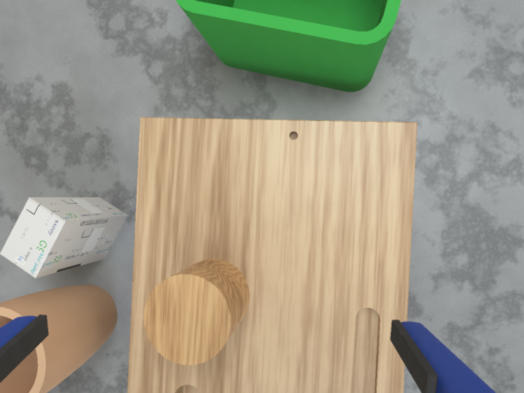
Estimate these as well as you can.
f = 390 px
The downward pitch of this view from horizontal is 81°.
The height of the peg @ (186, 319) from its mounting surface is 4.3 cm.
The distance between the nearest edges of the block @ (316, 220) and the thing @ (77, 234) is 2.3 cm.
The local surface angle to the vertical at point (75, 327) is 2°.
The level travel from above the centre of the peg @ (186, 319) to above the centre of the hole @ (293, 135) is 9.5 cm.
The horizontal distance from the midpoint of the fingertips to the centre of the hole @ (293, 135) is 6.8 cm.
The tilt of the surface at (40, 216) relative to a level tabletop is 0°.
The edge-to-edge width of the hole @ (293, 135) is 0.5 cm.
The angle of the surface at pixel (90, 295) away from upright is 7°.
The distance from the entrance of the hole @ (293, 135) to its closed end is 0.7 cm.
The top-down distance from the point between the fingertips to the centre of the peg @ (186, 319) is 3.6 cm.
